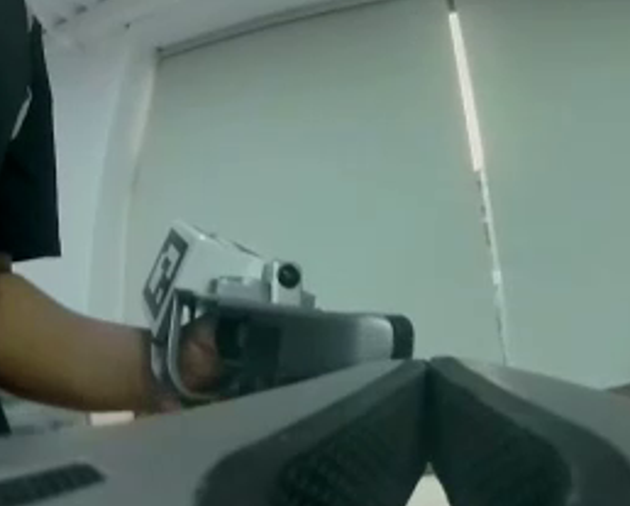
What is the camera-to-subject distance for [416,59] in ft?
4.98

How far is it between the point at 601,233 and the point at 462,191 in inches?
24.99

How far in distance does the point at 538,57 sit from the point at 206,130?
1537 mm

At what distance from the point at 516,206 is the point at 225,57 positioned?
5.064 feet

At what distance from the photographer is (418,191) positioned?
1434 mm

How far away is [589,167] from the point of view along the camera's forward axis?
4.128ft

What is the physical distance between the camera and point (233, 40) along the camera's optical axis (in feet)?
5.71

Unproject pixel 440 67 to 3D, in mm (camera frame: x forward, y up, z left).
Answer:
(1478, 845, -544)

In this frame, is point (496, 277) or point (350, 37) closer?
point (496, 277)

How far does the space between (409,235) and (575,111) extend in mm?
952

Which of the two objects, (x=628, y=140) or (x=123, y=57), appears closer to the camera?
(x=628, y=140)

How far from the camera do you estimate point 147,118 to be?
164.3 centimetres

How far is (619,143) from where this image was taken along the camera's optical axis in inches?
47.42

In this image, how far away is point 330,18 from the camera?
1675 mm

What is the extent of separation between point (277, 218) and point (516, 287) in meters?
0.96

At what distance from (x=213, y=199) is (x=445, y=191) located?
0.93 m

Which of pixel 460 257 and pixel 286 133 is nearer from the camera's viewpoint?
pixel 460 257

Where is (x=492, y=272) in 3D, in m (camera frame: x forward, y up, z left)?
(1.315, -0.094, -0.663)

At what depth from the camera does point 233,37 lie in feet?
5.73

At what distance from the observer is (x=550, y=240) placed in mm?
1304

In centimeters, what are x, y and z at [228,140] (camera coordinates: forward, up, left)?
(156.9, 46.1, 38.1)
